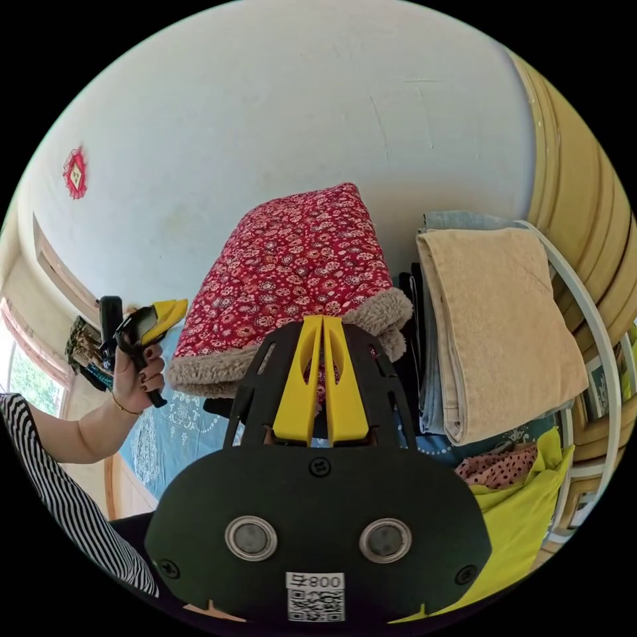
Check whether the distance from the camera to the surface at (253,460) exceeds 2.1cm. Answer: Yes.
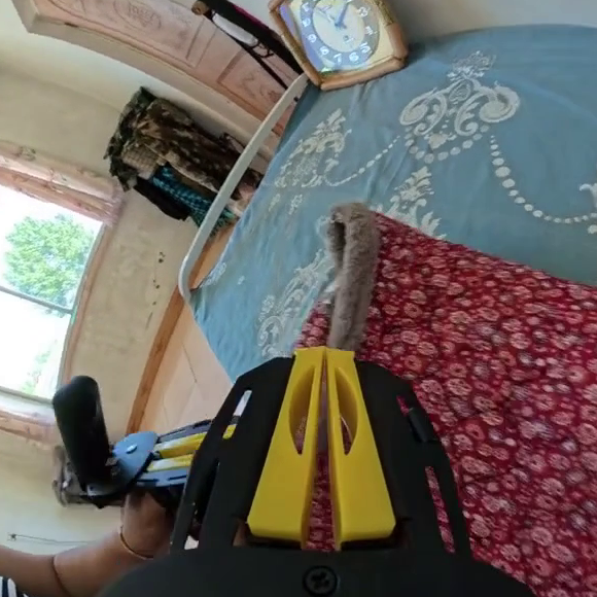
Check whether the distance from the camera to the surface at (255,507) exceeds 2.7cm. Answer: Yes.
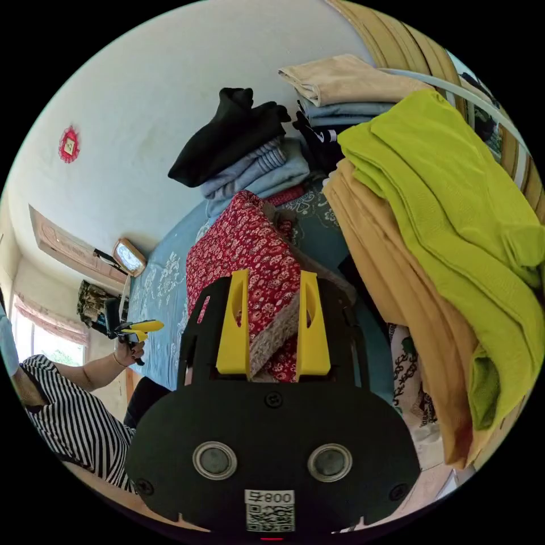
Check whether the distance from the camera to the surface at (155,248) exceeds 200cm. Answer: No.
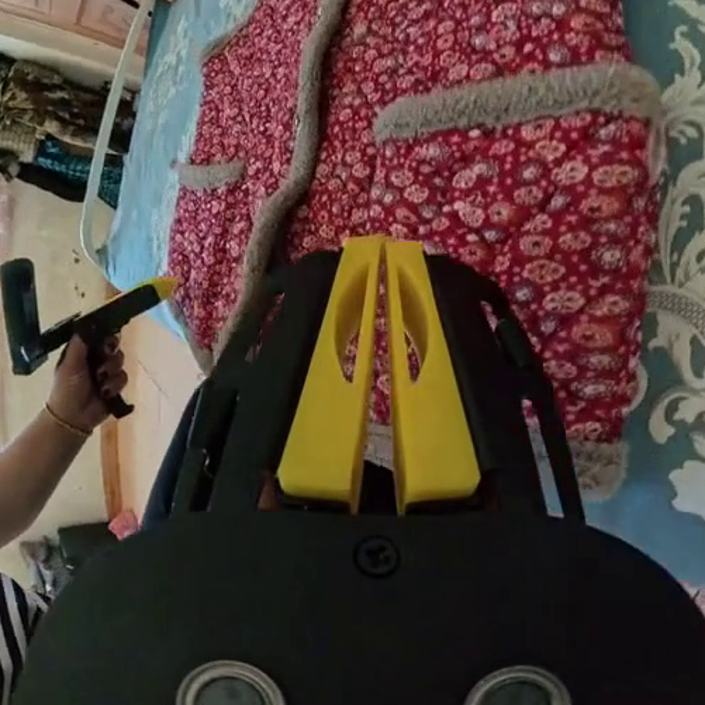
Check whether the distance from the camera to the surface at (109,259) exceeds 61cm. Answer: Yes.
